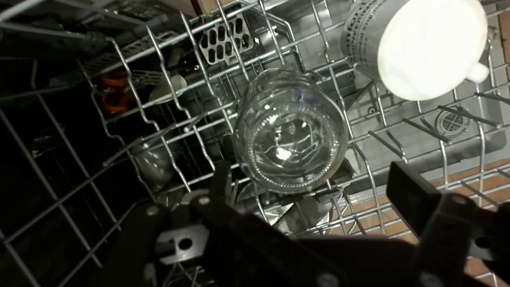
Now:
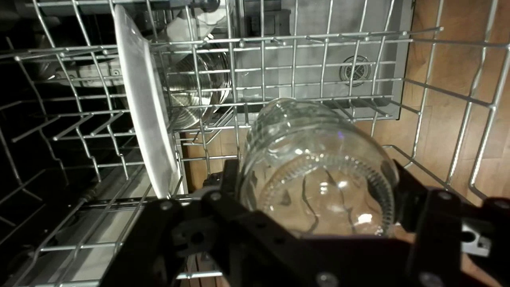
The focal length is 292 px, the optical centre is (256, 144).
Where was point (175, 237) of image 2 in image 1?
on the gripper
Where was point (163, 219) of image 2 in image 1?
on the gripper
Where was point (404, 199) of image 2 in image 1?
on the gripper
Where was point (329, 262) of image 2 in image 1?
on the gripper
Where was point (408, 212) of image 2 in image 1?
on the gripper
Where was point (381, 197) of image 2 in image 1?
moved
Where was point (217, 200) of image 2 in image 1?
on the gripper
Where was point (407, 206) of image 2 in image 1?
on the gripper
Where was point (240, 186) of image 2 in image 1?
on the gripper
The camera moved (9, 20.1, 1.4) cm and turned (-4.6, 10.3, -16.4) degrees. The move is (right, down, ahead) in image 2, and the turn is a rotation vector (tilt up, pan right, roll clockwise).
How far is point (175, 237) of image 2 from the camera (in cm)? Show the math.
Same point in image 1: it moves with the camera, so can't triangulate
Estimated depth: about 10.7 cm
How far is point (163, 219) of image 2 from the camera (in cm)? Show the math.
Same point in image 1: it moves with the camera, so can't triangulate
Estimated depth: about 10.2 cm
